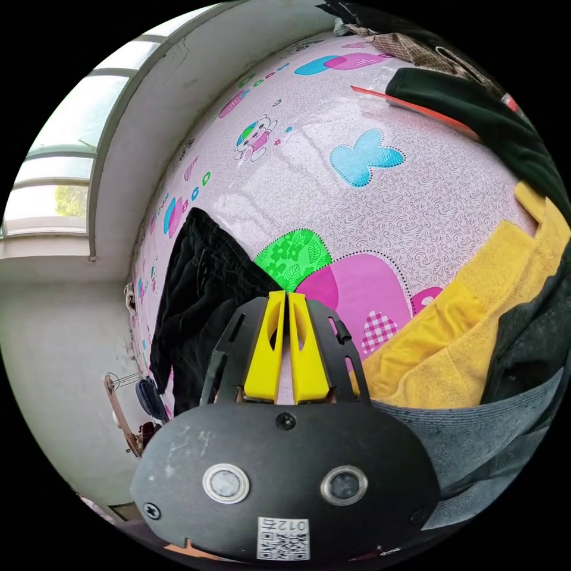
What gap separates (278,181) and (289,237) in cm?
14.7

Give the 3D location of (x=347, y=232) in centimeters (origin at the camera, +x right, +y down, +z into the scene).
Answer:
(10.6, -10.0, 26.3)

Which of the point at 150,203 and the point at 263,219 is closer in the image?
the point at 263,219

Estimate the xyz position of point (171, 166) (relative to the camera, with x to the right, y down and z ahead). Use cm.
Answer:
(-86.1, -94.1, 87.9)

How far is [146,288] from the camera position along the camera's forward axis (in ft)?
3.510

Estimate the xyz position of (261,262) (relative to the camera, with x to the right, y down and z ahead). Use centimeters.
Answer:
(-5.3, -6.4, 36.9)

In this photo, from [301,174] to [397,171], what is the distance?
19.2cm

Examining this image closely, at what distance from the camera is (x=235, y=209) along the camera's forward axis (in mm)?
425

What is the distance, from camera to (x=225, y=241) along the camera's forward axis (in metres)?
0.418

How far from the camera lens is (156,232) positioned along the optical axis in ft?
3.015

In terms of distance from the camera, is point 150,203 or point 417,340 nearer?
point 417,340

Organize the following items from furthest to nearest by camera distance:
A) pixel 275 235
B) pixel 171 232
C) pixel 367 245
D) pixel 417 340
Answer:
pixel 171 232, pixel 275 235, pixel 367 245, pixel 417 340

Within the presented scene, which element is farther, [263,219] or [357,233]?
[263,219]

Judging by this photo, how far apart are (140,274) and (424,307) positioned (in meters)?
1.919

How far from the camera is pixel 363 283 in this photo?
0.825 feet

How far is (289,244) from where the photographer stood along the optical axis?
12.90 inches

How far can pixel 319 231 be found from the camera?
0.957 feet

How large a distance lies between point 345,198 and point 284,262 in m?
0.170

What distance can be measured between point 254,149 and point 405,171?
411 millimetres

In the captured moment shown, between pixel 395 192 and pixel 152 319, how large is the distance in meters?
1.421

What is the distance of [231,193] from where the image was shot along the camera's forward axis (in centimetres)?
43.9

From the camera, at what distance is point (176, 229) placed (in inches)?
26.53

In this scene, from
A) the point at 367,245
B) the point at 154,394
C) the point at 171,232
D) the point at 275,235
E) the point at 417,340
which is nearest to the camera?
the point at 417,340
